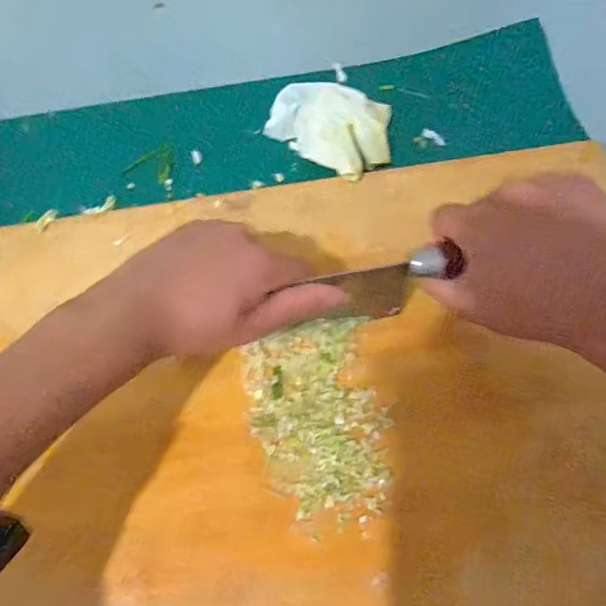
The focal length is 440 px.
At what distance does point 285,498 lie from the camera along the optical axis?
0.30m

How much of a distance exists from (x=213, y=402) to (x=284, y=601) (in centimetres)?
13.5

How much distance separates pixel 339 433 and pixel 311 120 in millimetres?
300

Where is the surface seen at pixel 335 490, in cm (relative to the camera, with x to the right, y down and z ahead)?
(2.1, 12.5, 29.7)

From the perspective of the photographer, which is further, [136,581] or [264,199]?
[264,199]

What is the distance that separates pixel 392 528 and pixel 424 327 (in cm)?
14.3

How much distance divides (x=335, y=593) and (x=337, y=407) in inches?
4.51

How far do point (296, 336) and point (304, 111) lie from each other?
24.4 cm

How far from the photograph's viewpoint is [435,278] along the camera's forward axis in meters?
0.28

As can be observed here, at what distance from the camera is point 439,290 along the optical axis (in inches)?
11.01

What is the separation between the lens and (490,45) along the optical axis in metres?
0.51

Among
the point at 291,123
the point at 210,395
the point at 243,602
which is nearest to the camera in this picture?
the point at 243,602

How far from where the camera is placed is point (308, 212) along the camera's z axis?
0.41 meters

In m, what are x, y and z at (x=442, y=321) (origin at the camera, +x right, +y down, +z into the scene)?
(0.107, 0.014, 0.341)

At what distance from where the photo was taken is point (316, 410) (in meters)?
0.32

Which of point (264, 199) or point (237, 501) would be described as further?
point (264, 199)

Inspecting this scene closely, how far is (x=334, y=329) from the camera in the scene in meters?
0.35

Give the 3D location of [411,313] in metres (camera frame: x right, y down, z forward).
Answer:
(0.084, 0.008, 0.344)

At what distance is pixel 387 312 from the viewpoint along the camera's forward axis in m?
0.34

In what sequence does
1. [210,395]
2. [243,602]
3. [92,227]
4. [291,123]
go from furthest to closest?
[291,123] → [92,227] → [210,395] → [243,602]

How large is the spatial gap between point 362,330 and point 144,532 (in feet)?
0.68

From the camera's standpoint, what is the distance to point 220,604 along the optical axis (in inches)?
10.81
